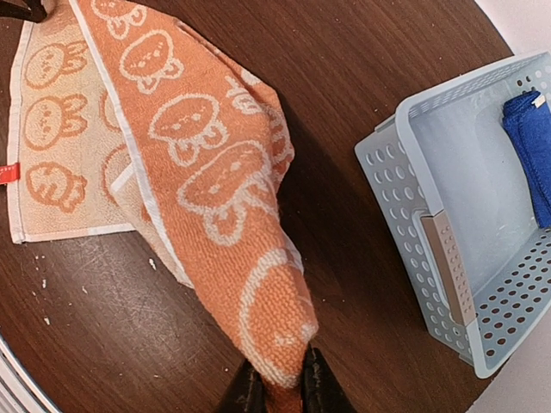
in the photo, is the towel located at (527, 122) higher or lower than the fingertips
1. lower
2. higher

2.

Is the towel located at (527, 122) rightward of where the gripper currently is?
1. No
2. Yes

2.

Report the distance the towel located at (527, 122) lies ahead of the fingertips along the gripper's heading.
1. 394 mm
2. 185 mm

2.

